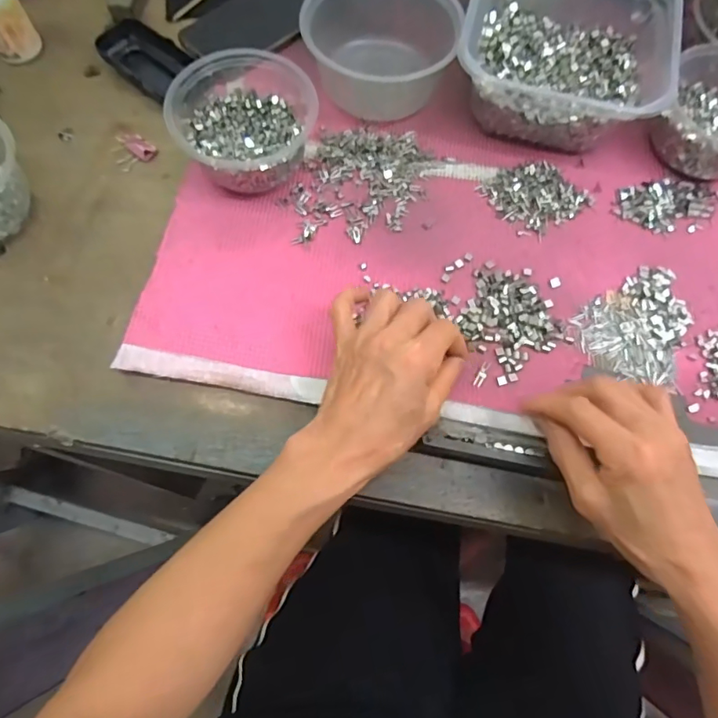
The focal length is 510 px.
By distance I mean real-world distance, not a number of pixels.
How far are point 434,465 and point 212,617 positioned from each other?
0.581 feet

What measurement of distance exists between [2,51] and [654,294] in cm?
62.1

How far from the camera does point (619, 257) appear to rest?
42.8 cm

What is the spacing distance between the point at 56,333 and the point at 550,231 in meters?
0.409

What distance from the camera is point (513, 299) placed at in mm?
405

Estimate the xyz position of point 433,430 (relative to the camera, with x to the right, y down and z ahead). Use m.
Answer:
(0.052, 0.050, 0.354)

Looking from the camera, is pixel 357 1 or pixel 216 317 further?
pixel 357 1

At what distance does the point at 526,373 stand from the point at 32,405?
36.9cm

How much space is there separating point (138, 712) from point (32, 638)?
1.012 ft

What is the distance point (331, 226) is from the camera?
430mm

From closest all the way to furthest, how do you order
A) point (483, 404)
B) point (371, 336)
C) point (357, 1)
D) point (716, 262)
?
1. point (371, 336)
2. point (483, 404)
3. point (716, 262)
4. point (357, 1)

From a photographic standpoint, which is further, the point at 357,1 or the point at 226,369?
the point at 357,1

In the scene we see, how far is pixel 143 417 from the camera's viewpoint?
0.380m

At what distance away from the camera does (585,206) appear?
1.458ft

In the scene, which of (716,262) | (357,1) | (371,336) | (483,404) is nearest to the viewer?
(371,336)

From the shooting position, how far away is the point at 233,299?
406 millimetres

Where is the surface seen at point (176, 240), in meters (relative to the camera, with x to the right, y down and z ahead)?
(-0.150, -0.097, 0.419)

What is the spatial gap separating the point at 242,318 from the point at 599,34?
16.67 inches

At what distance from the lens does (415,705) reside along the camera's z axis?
45.5 cm

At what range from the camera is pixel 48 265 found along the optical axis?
1.374 feet

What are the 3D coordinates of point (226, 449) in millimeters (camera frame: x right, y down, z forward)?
(-97, 66, 375)

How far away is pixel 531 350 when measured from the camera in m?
0.395

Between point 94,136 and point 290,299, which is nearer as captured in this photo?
point 290,299
